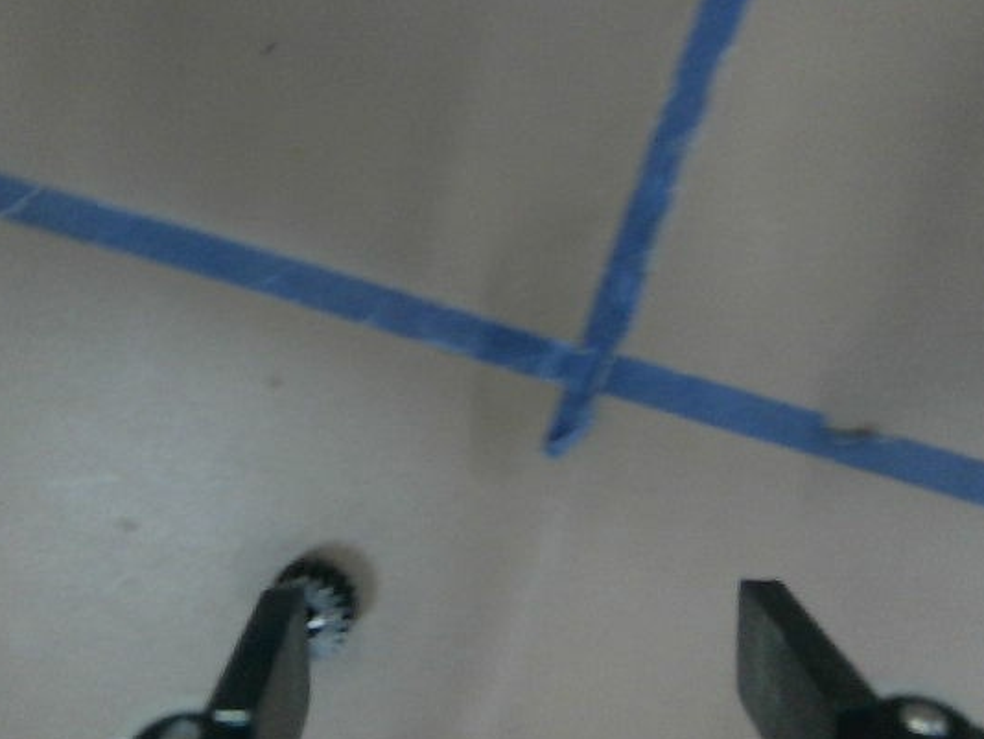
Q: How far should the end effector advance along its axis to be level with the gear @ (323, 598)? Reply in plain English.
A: The fingertips would draw even with the gear @ (323, 598) after a forward move of 5cm.
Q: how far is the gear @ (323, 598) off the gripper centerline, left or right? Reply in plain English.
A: Lining my fingers up with the gear @ (323, 598) takes a sideways move of 4cm to the left.
